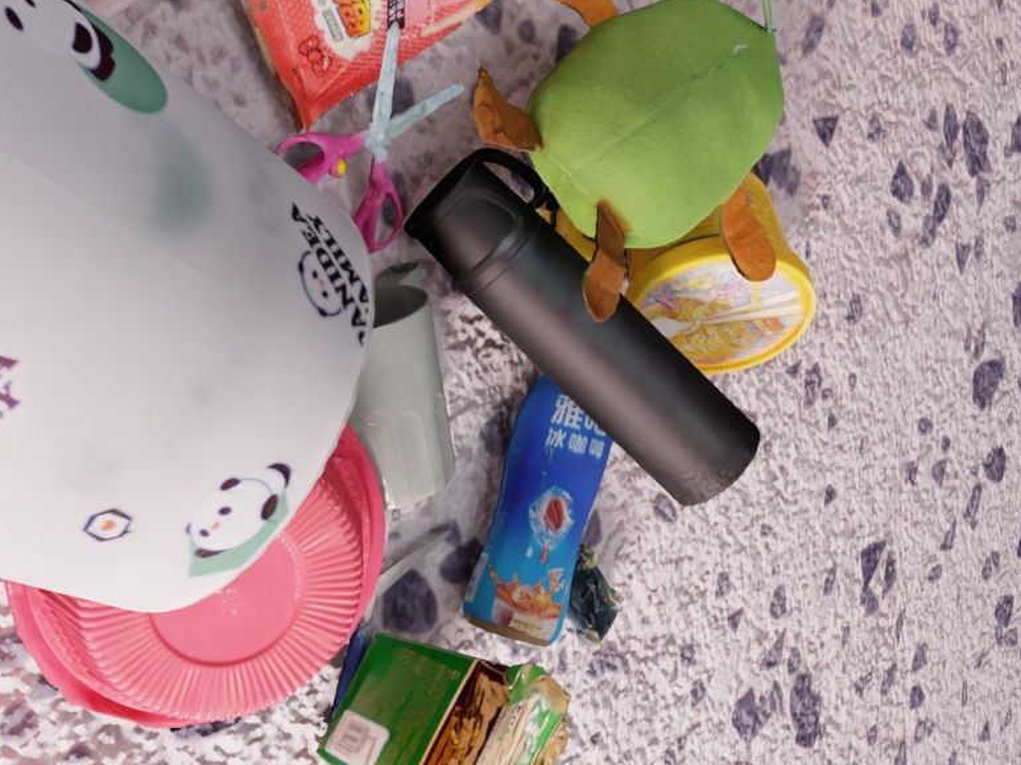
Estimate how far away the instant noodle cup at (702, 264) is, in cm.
79.4
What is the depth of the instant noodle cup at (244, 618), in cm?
58.2
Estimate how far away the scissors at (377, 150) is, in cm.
66.4
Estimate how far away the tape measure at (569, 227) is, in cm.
79.5
